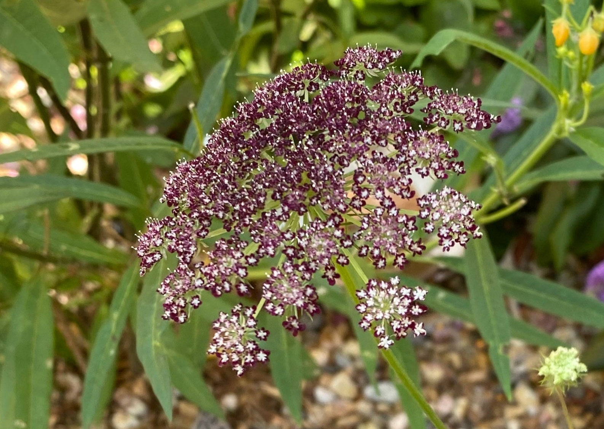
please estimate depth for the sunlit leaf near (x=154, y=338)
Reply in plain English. The photo places the sunlit leaf near (x=154, y=338) at a depth of 28.2 cm.
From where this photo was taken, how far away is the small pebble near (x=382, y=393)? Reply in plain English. Relative to the camera, the small pebble near (x=382, y=393) sits at a depth of 49.2 cm.
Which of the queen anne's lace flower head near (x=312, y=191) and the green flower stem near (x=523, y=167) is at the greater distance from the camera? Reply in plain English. Between the queen anne's lace flower head near (x=312, y=191) and the green flower stem near (x=523, y=167), the object deeper in the scene is the green flower stem.
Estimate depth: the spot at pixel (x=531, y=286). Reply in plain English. The distance between the lens and the spot at pixel (x=531, y=286) is 37.4 cm.
